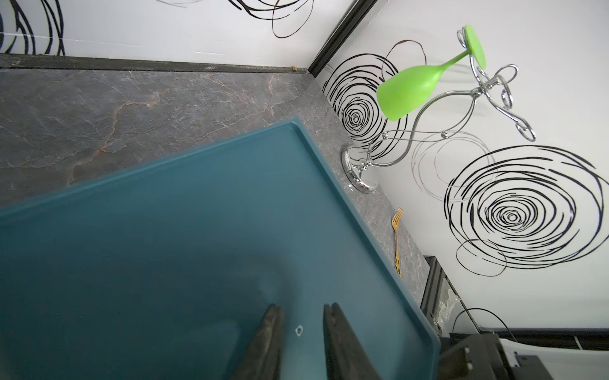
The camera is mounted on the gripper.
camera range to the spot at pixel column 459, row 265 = 69.3 centimetres
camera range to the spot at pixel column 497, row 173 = 56.1 centimetres
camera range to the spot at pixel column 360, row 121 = 72.6 centimetres
